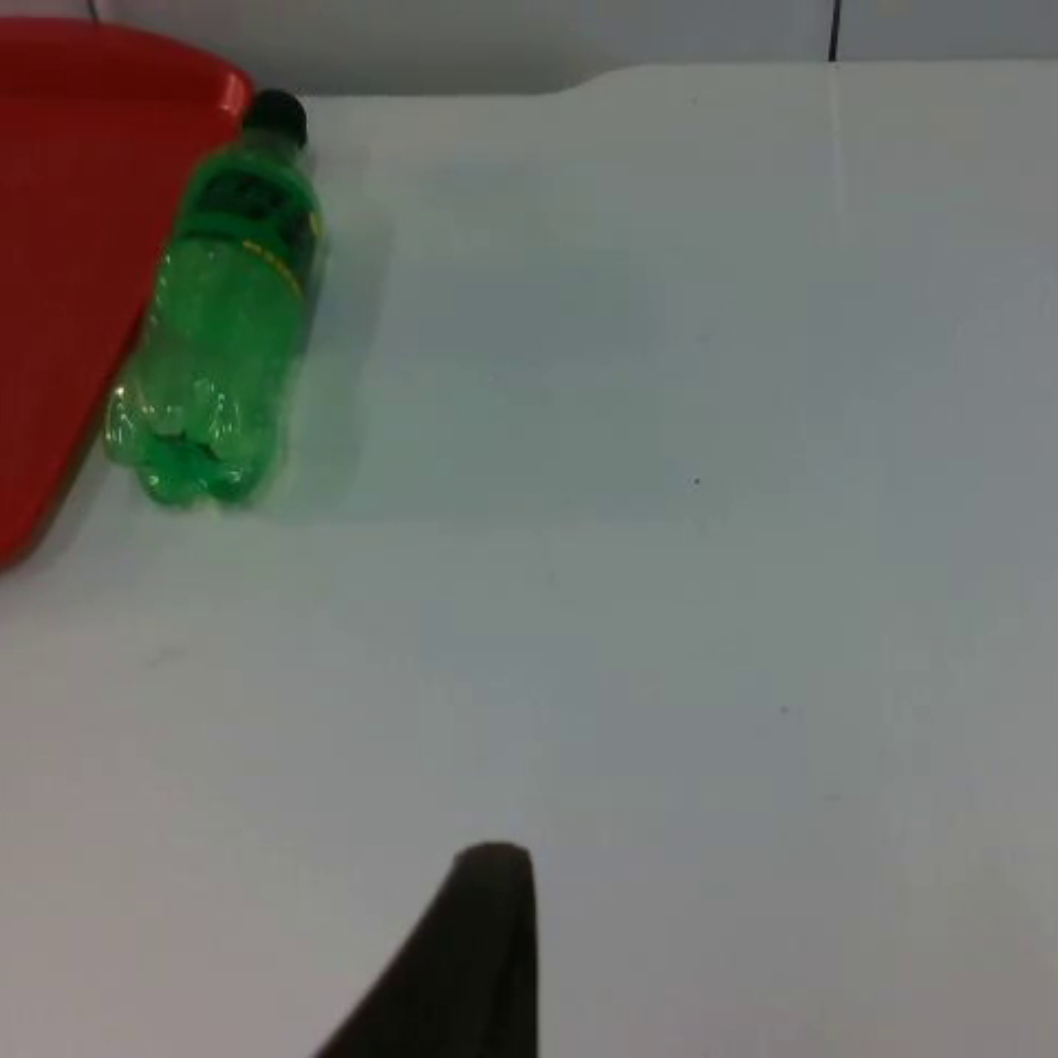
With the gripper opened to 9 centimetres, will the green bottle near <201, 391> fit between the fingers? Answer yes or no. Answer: Yes
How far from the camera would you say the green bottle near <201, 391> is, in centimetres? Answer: 50.8 centimetres
